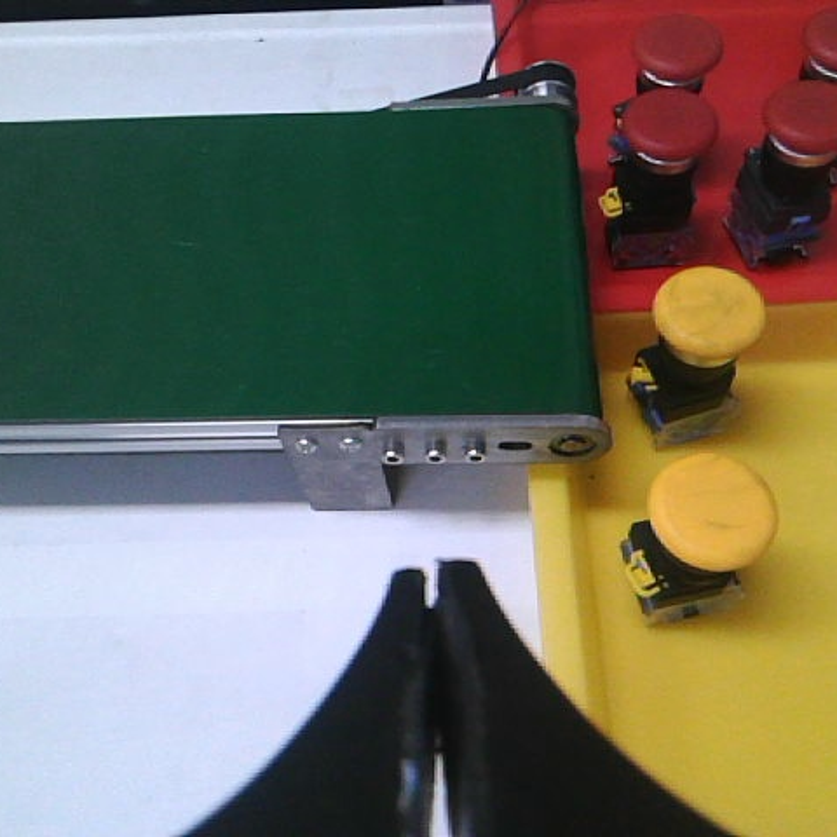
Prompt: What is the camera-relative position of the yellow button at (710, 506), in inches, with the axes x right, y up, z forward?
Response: (3.4, -1.3, 10.4)

